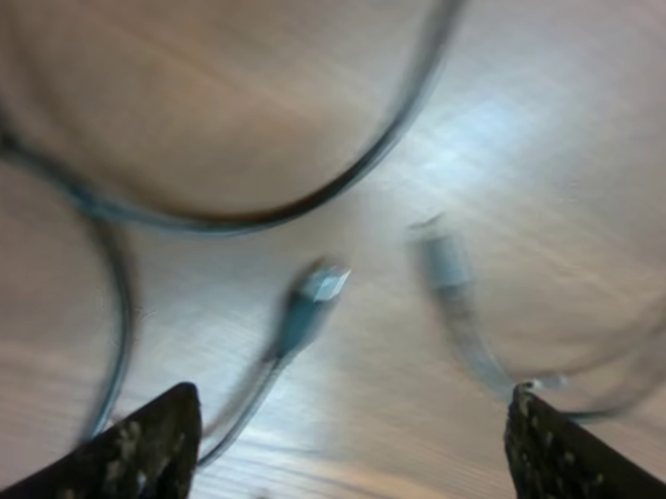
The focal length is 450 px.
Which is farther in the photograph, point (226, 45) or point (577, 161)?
point (577, 161)

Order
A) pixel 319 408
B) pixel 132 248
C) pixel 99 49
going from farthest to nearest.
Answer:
pixel 319 408, pixel 132 248, pixel 99 49

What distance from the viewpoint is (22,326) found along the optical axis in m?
0.196

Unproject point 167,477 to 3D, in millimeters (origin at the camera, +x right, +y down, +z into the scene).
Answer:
(-30, 42, 84)

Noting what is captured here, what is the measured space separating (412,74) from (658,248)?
145mm

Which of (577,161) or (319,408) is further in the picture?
(319,408)

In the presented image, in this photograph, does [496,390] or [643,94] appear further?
[496,390]

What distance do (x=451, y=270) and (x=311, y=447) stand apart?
0.374 feet

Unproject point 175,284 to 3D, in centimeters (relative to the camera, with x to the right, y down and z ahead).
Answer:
(-6.6, 1.5, 19.5)

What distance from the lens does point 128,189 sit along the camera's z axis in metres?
0.180

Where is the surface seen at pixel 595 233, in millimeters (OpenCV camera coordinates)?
(121, -7, 200)

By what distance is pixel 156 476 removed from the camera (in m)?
0.079

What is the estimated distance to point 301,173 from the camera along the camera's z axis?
0.599 ft

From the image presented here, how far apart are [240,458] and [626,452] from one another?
215mm

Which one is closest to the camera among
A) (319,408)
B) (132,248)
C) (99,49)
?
(99,49)

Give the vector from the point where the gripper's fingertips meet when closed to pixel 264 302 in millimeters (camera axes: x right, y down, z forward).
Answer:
(-35, -10, 105)

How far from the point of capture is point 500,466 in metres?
0.242

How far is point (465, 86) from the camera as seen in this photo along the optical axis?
0.574 feet

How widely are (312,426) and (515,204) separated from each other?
143 mm

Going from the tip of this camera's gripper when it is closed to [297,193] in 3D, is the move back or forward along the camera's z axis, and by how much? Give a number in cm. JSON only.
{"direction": "forward", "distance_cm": 9.0}

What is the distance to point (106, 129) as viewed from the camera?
0.566ft

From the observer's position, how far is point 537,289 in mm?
207

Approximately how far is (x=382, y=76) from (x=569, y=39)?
7.6 centimetres

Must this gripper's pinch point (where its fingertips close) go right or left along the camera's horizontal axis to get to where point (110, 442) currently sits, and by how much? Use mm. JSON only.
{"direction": "left", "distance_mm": 38}

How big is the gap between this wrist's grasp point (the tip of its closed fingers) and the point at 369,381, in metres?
0.127

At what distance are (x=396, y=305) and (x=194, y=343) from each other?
92 millimetres

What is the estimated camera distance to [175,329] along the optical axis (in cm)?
20.1
